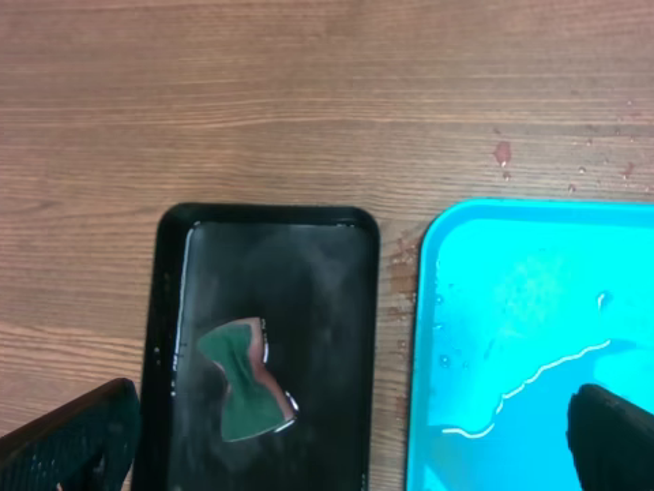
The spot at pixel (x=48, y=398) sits 421 mm from the camera.
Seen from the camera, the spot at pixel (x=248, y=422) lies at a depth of 346 mm.
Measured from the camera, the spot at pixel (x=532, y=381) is 337 mm away.
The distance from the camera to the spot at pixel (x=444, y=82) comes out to 386 mm.
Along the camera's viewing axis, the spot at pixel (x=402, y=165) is 384 mm out.
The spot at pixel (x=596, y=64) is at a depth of 362 mm.
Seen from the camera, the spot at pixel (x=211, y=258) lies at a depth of 403 mm.
